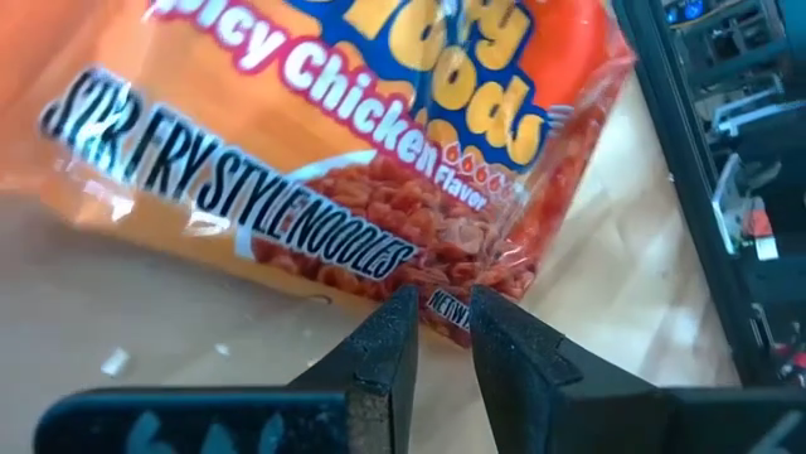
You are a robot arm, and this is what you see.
Getting the TCP in line with the packet at pixel (353, 139) takes 21 mm to the left and 44 mm up.
